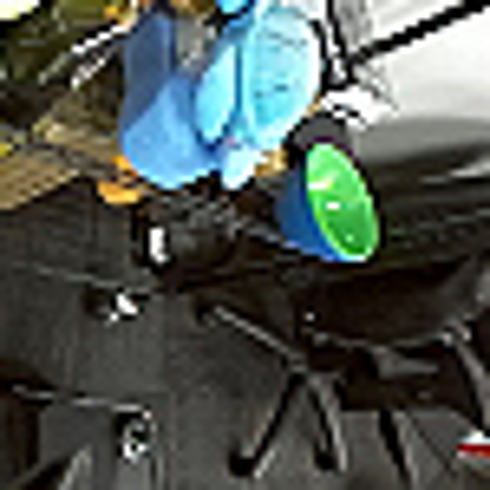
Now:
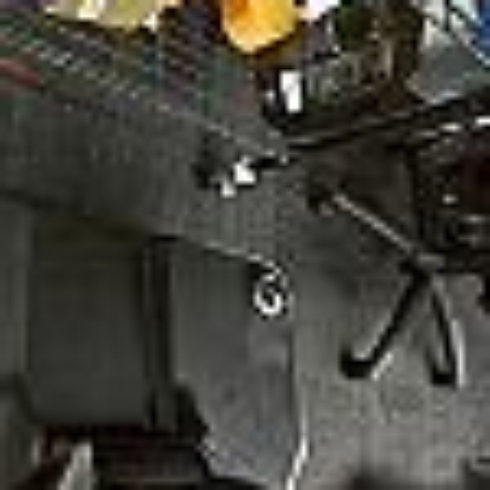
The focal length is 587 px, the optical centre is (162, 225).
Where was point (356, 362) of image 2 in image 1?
[243, 460]
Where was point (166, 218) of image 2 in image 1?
[55, 350]
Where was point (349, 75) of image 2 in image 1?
[204, 234]
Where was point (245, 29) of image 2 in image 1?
[117, 191]
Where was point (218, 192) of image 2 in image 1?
[105, 321]
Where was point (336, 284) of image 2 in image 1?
[223, 387]
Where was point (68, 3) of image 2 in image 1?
out of view
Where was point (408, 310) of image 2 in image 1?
[288, 407]
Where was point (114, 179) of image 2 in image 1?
[3, 322]
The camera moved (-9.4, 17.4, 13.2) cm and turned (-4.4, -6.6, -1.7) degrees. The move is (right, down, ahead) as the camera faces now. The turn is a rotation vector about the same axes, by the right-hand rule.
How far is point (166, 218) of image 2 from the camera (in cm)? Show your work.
Match in image 1: (55, 350)
Lens distortion: small
With the camera's turn undone = (55, 350) rotated by (4.4, 6.6, 1.7) degrees = (122, 300)
Shift in y = 300 - 218 = 82 px
Pixels from centre = 300 - 225 = 75 px
Depth = (focal length * move down - pixels from centre * move ahead) / shift = (587 * 17.4 - 75 * 13.2) / 82 = (10213.8 - 990) / 82 = 9223.8 / 82 = 112.5 cm
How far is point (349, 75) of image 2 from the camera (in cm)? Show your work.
Match in image 1: (204, 234)
Lens distortion: small
With the camera's turn undone = (204, 234) rotated by (4.4, 6.6, 1.7) degrees = (273, 191)
Shift in y = 191 - 75 = 116 px
Pixels from centre = 191 - 225 = -34 px
Depth = (focal length * move down - pixels from centre * move ahead) / shift = (587 * 17.4 - (-34) * 13.2) / 116 = (10213.8 - (-448.8)) / 116 = 10662.6 / 116 = 91.9 cm
